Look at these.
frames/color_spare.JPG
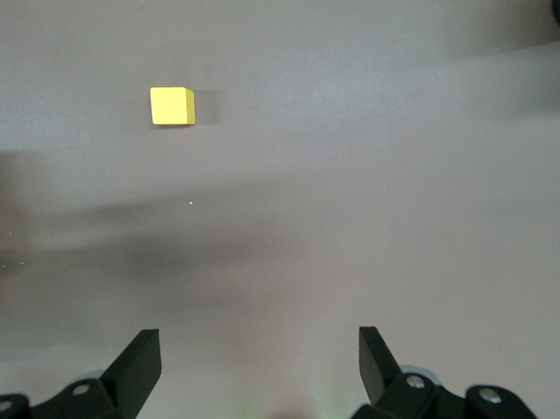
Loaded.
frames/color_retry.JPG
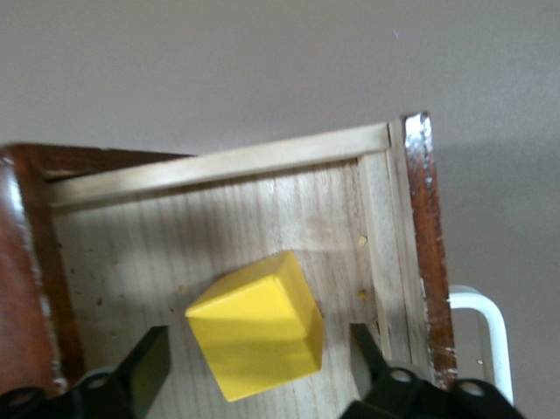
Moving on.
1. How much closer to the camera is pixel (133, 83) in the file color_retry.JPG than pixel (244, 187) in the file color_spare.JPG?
8.8 inches
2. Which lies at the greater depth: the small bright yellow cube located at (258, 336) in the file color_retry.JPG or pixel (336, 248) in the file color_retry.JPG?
Pixel (336, 248) in the file color_retry.JPG
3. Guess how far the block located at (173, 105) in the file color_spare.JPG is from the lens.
Around 18.4 inches
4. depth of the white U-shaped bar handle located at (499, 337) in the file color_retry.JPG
Around 6.0 inches
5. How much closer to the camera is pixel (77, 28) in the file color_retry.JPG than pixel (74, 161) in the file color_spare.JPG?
8.4 inches
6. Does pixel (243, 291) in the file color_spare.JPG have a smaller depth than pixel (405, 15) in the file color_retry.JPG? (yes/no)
No
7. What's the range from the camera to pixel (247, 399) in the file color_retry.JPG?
Around 7.6 inches
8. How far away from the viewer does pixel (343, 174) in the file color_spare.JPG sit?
Around 21.2 inches
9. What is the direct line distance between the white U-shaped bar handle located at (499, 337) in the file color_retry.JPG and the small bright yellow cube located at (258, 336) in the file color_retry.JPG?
Around 4.3 inches
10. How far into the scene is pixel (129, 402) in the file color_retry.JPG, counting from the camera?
Around 4.4 inches
